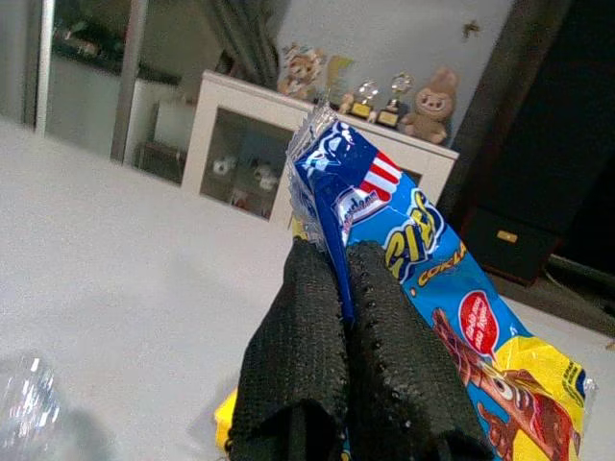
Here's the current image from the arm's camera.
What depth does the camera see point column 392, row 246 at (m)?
0.117 m

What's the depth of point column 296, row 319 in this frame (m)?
0.064 m

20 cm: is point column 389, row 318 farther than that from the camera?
No

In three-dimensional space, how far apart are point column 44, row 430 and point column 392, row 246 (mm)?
205 mm

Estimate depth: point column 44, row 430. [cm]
19.8 cm

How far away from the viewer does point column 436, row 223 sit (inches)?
4.9 in

